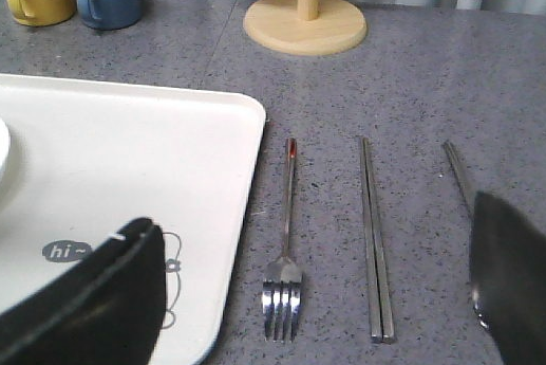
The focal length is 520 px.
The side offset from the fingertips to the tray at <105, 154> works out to 6.8 inches left.
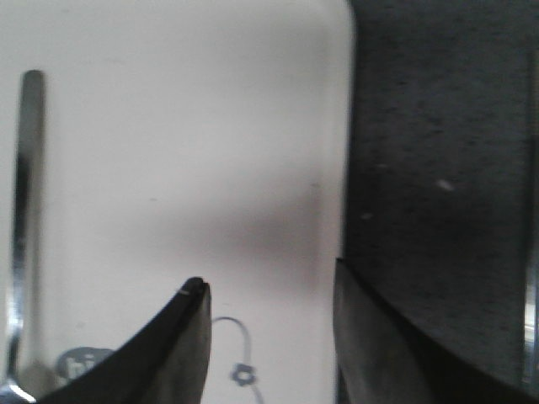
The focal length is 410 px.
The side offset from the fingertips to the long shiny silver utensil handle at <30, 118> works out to 4.3 inches left.
